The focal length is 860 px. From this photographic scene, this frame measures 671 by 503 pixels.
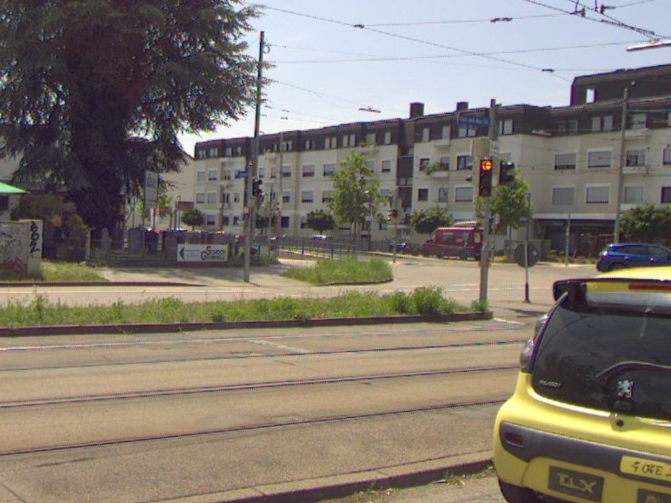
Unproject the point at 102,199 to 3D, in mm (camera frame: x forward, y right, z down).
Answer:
(37188, -10399, -2246)

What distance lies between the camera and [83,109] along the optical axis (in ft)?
120

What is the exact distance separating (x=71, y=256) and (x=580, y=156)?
5649 centimetres

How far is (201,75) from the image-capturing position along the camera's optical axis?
112ft

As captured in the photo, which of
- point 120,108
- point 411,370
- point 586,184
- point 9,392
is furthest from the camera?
point 586,184

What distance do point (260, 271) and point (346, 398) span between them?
68.4ft

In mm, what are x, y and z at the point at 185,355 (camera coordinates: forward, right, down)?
(9564, -1695, 1134)

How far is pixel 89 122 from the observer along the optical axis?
120 ft

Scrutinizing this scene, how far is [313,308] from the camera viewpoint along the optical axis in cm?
1456

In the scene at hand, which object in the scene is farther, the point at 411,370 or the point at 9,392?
the point at 411,370

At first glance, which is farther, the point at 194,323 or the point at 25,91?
the point at 25,91

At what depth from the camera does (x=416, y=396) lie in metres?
8.29

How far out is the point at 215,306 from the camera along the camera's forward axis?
1301 centimetres

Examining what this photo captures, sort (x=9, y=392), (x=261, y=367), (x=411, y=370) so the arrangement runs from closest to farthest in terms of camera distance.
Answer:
(x=9, y=392)
(x=261, y=367)
(x=411, y=370)

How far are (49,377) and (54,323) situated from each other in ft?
11.7

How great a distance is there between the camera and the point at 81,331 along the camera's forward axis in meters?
11.0

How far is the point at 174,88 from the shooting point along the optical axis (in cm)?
3559

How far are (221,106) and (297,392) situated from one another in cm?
3449

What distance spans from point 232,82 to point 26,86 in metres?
8.74

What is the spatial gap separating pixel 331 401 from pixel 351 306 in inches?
290

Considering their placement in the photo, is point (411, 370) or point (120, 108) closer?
point (411, 370)

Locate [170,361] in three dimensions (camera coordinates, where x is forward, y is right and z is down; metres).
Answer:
(9.14, -1.79, 1.16)

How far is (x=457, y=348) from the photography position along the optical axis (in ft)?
38.5
